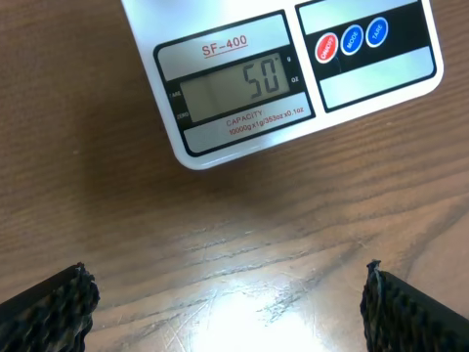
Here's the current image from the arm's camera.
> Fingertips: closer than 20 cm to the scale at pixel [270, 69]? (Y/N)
Y
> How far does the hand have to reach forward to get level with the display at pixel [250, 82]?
About 8.7 cm
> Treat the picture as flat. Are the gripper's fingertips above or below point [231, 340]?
Above
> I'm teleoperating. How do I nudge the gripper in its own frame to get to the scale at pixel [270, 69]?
Right: 1.9 cm, then up: 5.1 cm, then forward: 9.1 cm
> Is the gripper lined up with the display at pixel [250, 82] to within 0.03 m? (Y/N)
N
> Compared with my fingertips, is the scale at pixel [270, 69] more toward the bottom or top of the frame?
Top
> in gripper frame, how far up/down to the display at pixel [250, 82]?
Up: 4.5 cm
